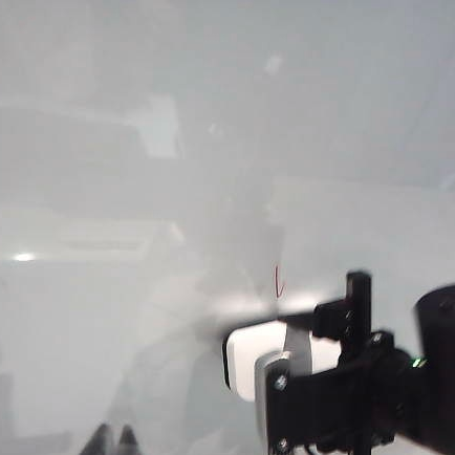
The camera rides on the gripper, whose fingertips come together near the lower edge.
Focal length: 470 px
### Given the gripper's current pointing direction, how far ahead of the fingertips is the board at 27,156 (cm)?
The remaining forward travel before the fingers are even with the board at 27,156 is 22 centimetres.

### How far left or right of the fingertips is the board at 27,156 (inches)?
Compared with the fingertips, the board at 27,156 sits off to the side by 3 inches left.

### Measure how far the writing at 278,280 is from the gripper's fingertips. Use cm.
The straight-line distance between the gripper tips and the writing at 278,280 is 36 centimetres.

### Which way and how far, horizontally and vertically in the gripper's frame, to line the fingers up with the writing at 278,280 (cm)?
The in-plane displacement from the gripper axis to the writing at 278,280 amounts to 11 centimetres right and 15 centimetres down.

